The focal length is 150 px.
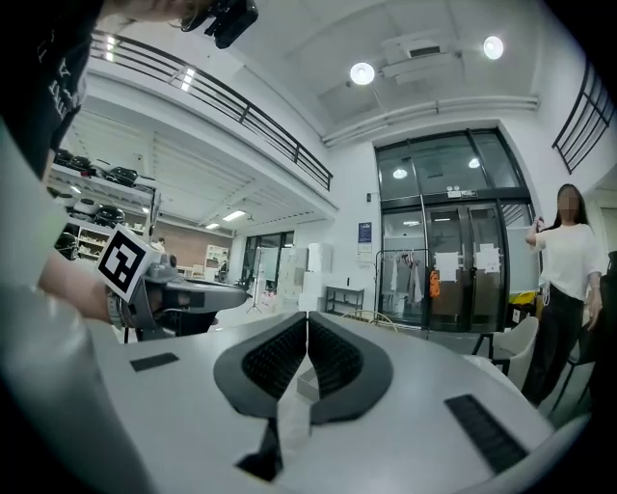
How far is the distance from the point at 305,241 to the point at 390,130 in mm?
3778

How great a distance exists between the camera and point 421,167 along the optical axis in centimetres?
270.1

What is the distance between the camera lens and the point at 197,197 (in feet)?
10.722

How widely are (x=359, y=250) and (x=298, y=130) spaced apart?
127.77 inches

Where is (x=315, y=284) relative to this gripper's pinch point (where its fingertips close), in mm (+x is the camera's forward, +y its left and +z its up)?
(2863, -129, -795)

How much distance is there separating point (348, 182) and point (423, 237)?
2179 mm

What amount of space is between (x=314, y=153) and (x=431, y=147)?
299.2 cm

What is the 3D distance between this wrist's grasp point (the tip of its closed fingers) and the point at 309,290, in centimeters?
306.7

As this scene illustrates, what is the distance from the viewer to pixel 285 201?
341.0 cm

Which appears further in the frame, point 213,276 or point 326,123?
point 213,276

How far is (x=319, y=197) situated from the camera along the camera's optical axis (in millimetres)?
2996

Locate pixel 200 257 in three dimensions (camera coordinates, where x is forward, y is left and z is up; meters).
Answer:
(5.450, 4.739, -0.598)

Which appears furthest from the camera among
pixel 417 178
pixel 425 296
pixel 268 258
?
pixel 268 258

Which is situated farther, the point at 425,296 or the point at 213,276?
the point at 213,276

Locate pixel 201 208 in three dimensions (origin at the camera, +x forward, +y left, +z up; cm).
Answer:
(408.3, 355.7, 112.5)

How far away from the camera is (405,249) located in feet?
8.884

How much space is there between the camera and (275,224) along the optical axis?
195.47 inches

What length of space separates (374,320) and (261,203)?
3740 mm

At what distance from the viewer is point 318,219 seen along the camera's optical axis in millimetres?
3858

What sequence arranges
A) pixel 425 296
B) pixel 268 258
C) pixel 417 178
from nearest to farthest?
pixel 425 296, pixel 417 178, pixel 268 258

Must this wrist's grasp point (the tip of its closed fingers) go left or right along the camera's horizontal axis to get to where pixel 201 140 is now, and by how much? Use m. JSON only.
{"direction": "left", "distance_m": 1.292}

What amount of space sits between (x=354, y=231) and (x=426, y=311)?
7.285 ft

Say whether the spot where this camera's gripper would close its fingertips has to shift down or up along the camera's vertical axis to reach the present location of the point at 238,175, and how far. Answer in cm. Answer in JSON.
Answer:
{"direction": "up", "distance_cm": 131.3}

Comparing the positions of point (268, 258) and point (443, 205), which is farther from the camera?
point (268, 258)

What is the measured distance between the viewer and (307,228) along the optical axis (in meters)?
4.058

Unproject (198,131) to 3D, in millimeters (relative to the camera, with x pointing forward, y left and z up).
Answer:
(1250, 1349, 1349)

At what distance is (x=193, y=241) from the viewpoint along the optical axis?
17.276ft
